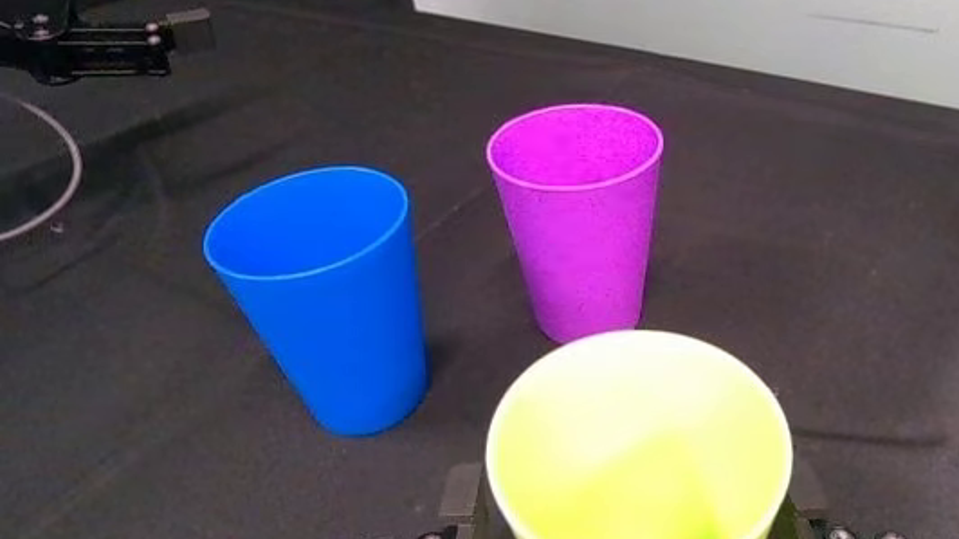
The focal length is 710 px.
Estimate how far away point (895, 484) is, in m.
0.230
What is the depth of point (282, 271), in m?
0.254
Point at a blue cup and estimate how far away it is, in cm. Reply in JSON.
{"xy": [327, 294], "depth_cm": 21.0}
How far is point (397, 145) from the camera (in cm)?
44.2
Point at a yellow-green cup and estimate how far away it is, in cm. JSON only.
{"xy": [635, 480], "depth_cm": 18.3}
